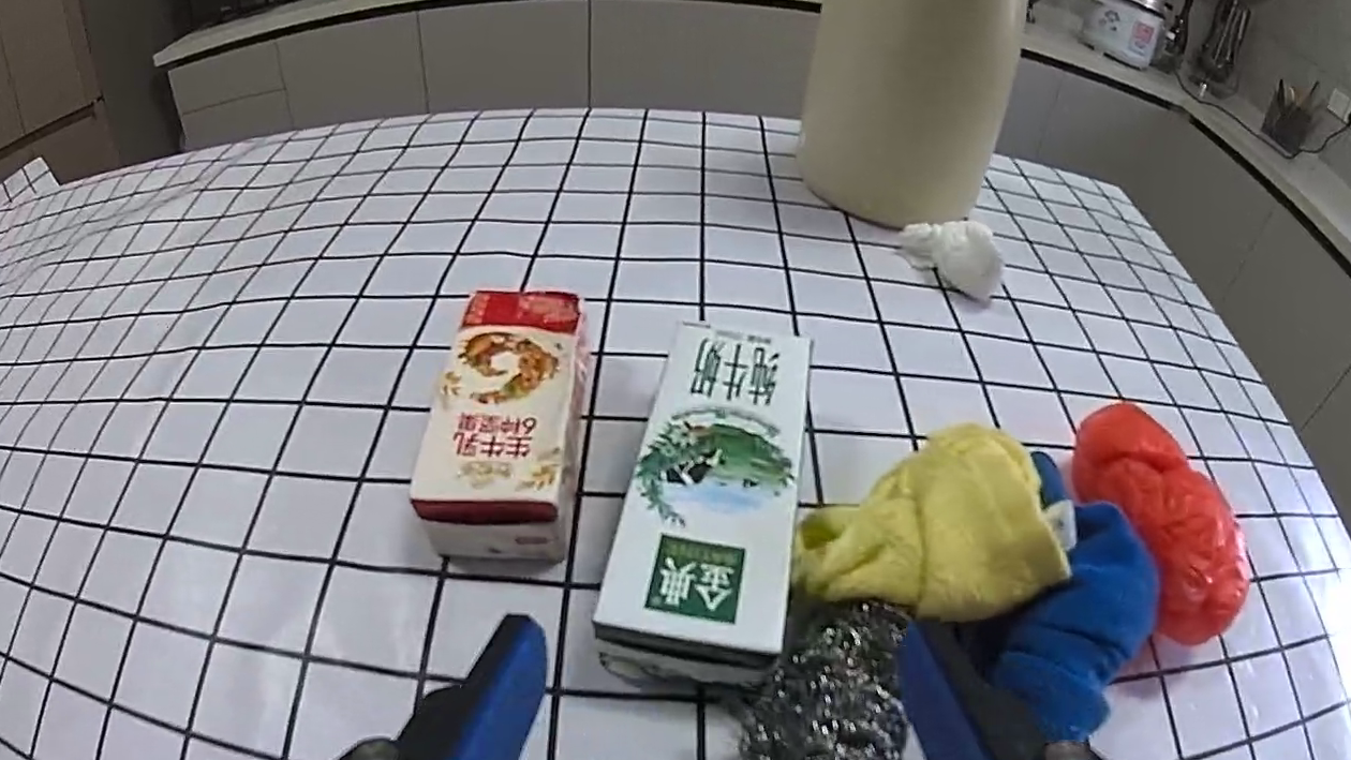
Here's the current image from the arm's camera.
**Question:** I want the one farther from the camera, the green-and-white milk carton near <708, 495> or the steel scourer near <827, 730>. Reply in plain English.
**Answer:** The green-and-white milk carton, it's more distant.

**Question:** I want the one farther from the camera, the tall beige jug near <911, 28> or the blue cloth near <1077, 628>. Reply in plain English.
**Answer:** The tall beige jug, it's more distant.

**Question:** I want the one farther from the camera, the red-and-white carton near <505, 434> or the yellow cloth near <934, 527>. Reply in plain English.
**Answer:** The red-and-white carton, it's more distant.

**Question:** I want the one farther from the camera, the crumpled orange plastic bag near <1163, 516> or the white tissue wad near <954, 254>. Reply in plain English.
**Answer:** The white tissue wad, it's more distant.

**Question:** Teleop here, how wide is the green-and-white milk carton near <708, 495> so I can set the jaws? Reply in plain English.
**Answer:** Best guess: 5.3 centimeters.

